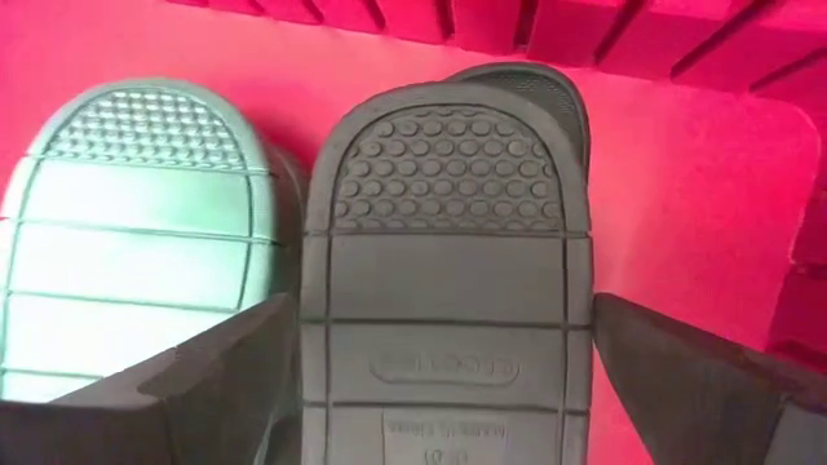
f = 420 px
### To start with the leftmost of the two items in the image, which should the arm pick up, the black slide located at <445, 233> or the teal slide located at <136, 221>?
the teal slide

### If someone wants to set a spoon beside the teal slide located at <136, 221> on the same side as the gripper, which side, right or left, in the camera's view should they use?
right

